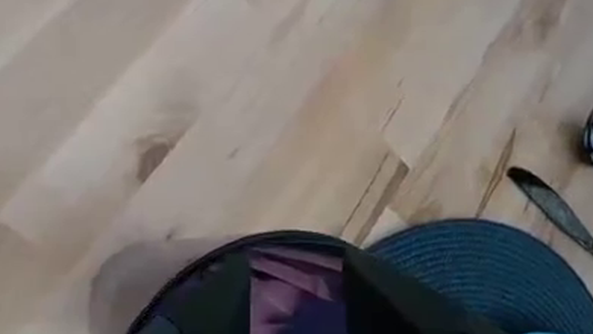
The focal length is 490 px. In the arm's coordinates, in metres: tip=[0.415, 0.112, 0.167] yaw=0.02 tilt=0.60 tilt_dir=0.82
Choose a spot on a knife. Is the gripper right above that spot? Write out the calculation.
Knife: at (540, 193)
Where the gripper would land: (137, 249)
Gap right in the picture ~ 0.313 m
Gap up in the picture ~ 0.037 m
Picture right, in the arm's axes = (cos(yaw), sin(yaw)) = (cos(0.02), sin(0.02)) = (1.000, 0.020)
Picture up, in the arm's axes = (-sin(yaw), cos(yaw)) = (-0.020, 1.000)
Move = gap right * picture right + gap up * picture up = 0.313 * (1.000, 0.020) + 0.037 * (-0.020, 1.000) = (0.312, 0.043) m
New position = tip + move = (0.415, 0.112) + (0.312, 0.043) = (0.727, 0.155) m
Distance to move = sqrt(0.312**2 + 0.043**2) = 0.315 m
Lined up (within 0.02 m)? 0.315 >= 0.02, so no
